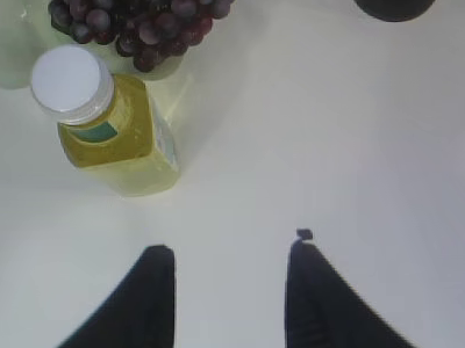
How far from the camera would you say the bottle near (108,123) is? The depth of the bottle near (108,123) is 33.2 cm.
Lateral offset direction of the bottle near (108,123) relative to the TCP: left or right? With the gripper as reference, the bottle near (108,123) sits to the left.
